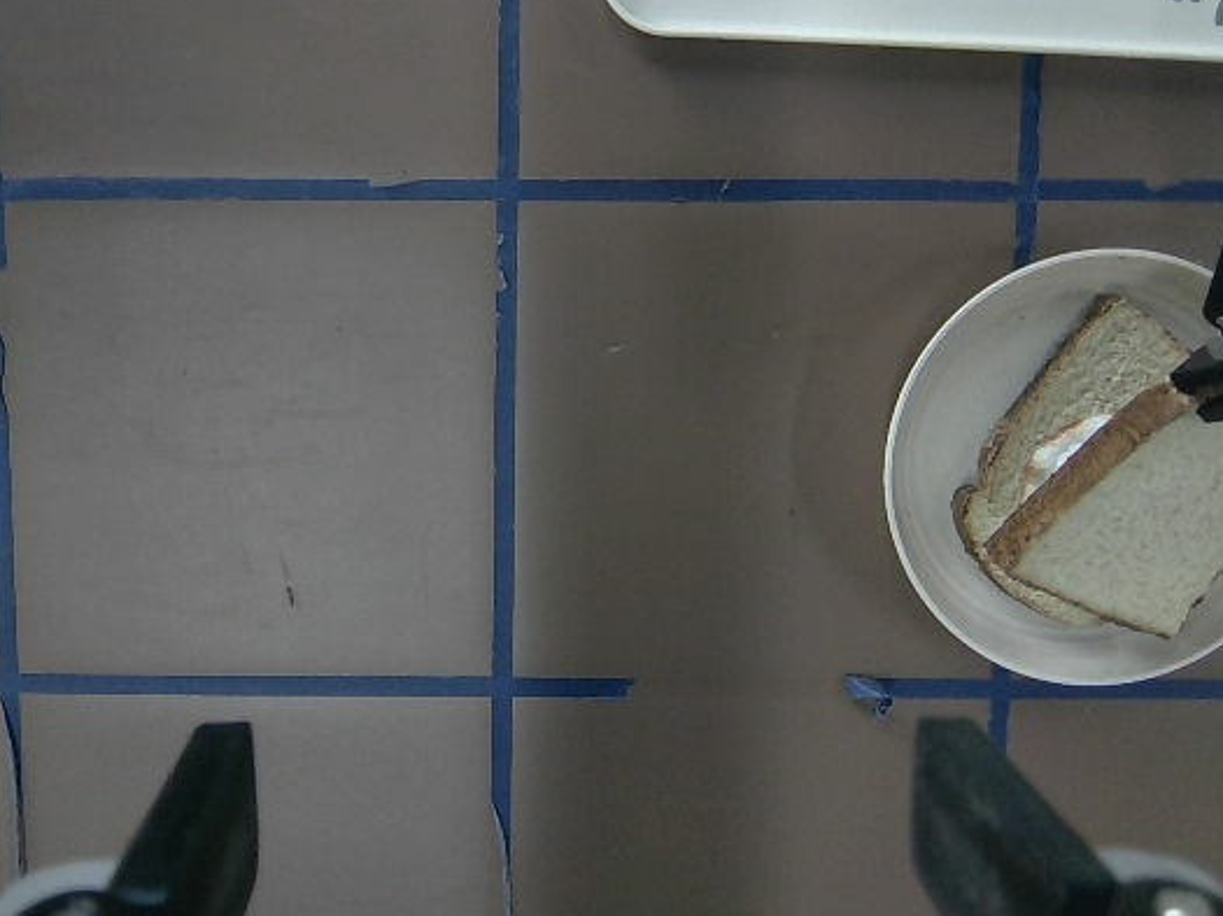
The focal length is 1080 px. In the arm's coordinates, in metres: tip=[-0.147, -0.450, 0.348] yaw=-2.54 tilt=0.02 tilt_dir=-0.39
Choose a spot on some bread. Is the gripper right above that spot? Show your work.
Bread: at (1119, 350)
Spot straight below the gripper: (527, 417)
Offset right in the picture ≈ 0.265 m
Offset up in the picture ≈ 0.031 m
Picture right, in the arm's axes = (cos(yaw), sin(yaw)) = (cos(-2.54), sin(-2.54)) = (-0.824, -0.566)
Picture up, in the arm's axes = (-sin(yaw), cos(yaw)) = (0.566, -0.824)
Move = offset right × picture right + offset up × picture up = 0.265 × (-0.824, -0.566) + 0.031 × (0.566, -0.824) = (-0.201, -0.176) m
Goal = tip + move = (-0.147, -0.450) + (-0.201, -0.176) = (-0.348, -0.626) m
Length of the move = √((-0.201)² + (-0.176)²) = 0.267 m
Lined up (within 0.02 m)? 0.267 ≥ 0.02, so no
